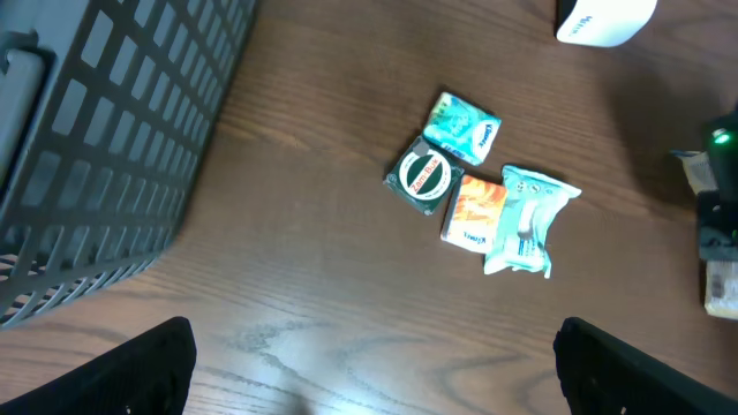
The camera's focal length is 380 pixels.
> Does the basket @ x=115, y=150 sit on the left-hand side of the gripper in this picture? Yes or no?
Yes
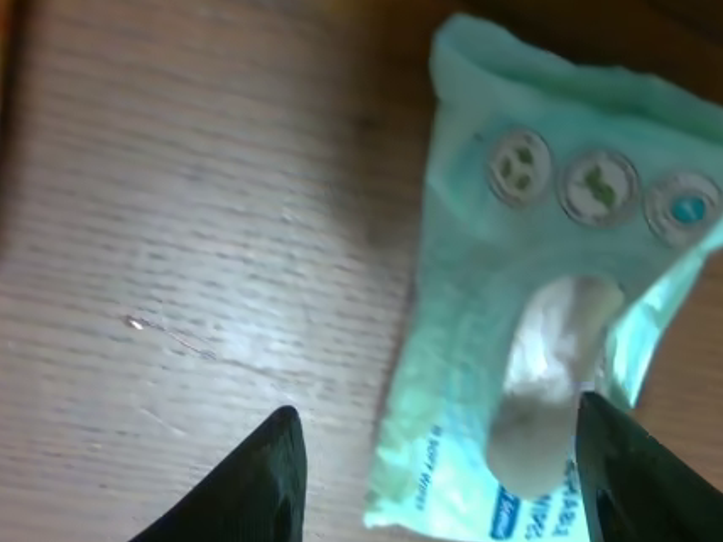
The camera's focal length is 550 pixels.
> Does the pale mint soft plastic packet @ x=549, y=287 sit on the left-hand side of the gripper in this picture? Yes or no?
No
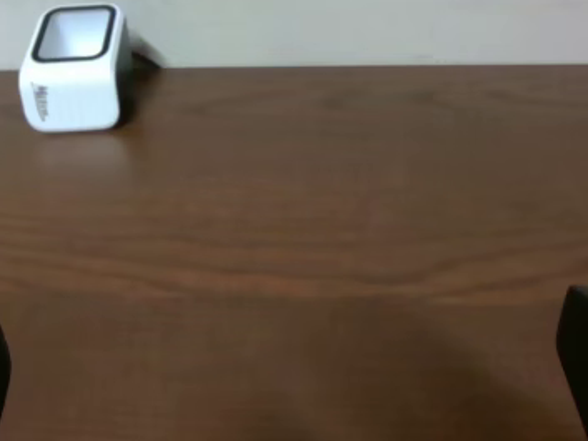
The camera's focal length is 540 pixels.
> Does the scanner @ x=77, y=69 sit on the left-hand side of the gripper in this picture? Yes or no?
Yes
